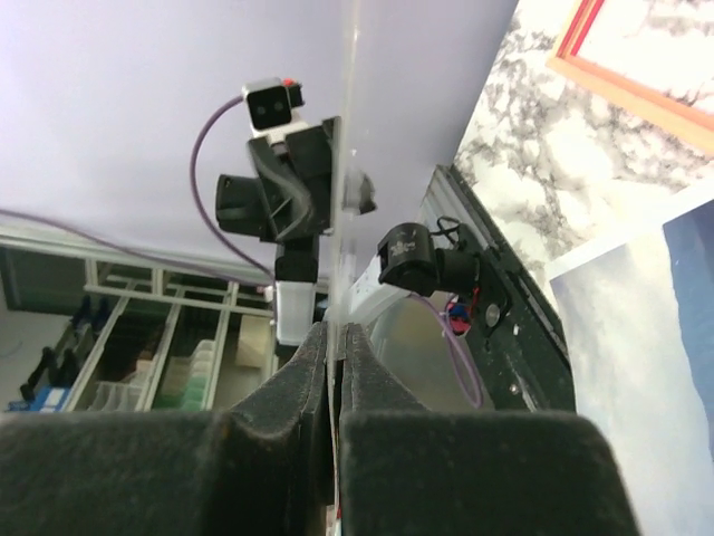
distance camera to point (x=271, y=39)	681 millimeters.
distance camera to point (x=203, y=194)	820 millimeters.
distance camera to point (x=530, y=392)	483 millimeters.
distance camera to point (x=648, y=351)	347 millimeters.
distance camera to point (x=142, y=168)	775 millimeters.
distance camera to point (x=534, y=331)	495 millimeters.
